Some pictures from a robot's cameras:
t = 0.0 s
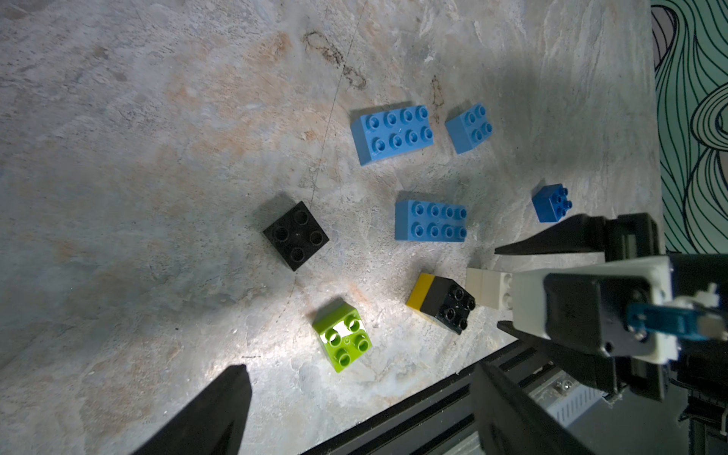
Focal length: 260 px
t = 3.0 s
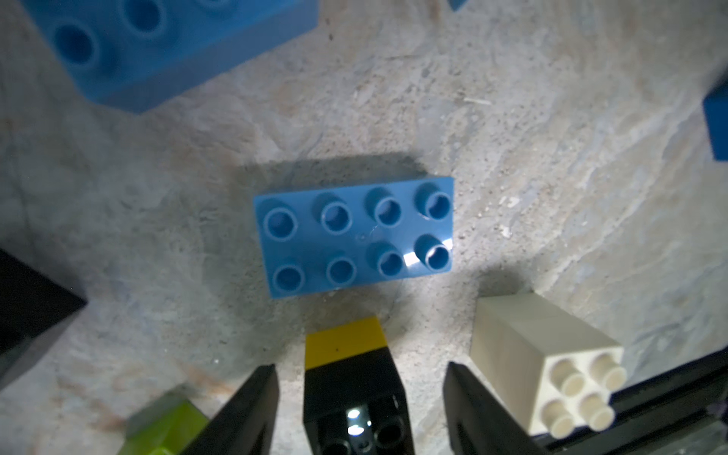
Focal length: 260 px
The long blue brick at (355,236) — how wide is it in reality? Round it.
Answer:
0.03 m.
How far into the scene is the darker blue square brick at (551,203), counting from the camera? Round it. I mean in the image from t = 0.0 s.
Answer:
0.29 m.
